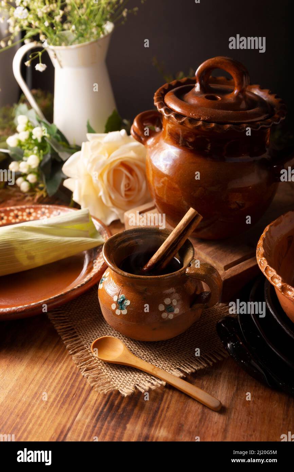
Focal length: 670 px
The width across the brown clay pot seen at <212, 149> works out to 20.9 cm.
When the white enamel pitcher seen at <75, 87> and the brown clay pot seen at <212, 149> are compared by camera distance, the farther is the white enamel pitcher.
The estimated length of the clay pot lid seen at <219, 98> is 14.8 cm.
The true width of the white enamel pitcher seen at <75, 87> is 14.2 cm.
Physically, the wooden spoon seen at <127, 358> is about 15.2 cm in length.
